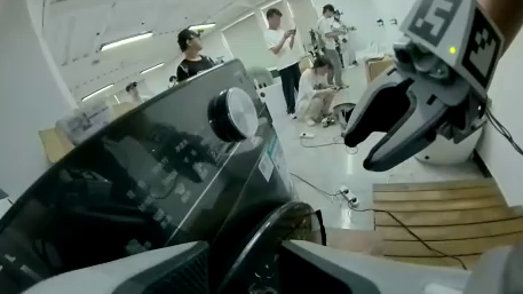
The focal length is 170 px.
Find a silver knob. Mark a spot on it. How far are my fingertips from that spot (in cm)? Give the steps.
Where the fingertips would meet: at (260, 237), depth ≈ 11.0 cm
Silver knob: at (234, 113), depth ≈ 18.7 cm
Forward = object depth − fingertip depth = 18.7 − 11.0 = 7.7 cm
Right of the fingertips ≈ -2.4 cm
Down from the fingertips ≈ -10.2 cm
Distance = √(forward² + right² + down²) = √(7.7² + (-2.4)² + (-10.2)²) = 13.0 cm
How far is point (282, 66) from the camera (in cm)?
243.1
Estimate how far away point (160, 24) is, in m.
3.29
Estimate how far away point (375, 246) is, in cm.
62.2
